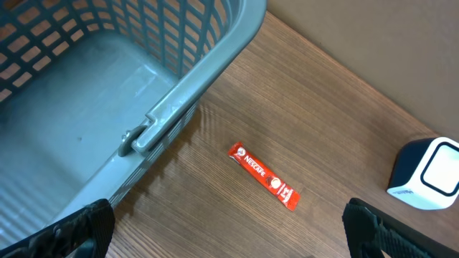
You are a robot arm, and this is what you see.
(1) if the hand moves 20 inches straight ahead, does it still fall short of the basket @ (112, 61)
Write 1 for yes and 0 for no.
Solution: 0
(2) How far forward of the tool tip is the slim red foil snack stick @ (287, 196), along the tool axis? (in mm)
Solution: Approximately 255 millimetres.
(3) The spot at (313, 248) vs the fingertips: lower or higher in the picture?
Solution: Lower.
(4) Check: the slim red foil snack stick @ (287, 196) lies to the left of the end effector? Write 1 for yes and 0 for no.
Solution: 0
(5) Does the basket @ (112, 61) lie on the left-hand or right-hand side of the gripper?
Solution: Left.
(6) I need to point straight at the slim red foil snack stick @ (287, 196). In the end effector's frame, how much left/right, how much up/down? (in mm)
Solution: 106 millimetres right and 222 millimetres down.
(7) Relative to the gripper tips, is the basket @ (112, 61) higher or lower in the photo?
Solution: Higher.
